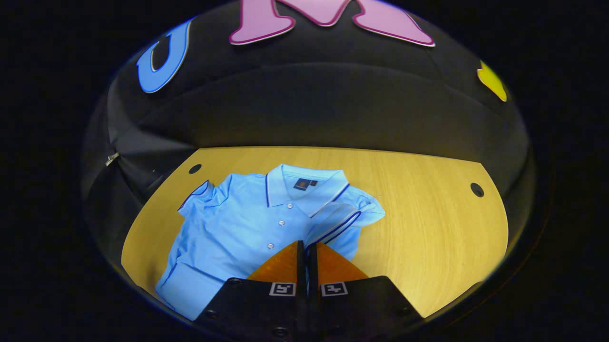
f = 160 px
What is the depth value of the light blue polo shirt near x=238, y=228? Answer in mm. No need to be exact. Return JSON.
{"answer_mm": 240}
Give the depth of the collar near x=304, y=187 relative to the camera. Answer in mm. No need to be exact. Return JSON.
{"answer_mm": 311}
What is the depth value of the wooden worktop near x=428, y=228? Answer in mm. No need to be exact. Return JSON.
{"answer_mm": 182}
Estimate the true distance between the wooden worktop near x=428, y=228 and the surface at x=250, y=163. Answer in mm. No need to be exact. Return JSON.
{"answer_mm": 433}
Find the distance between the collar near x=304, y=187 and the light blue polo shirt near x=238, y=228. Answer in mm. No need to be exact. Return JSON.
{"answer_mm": 159}
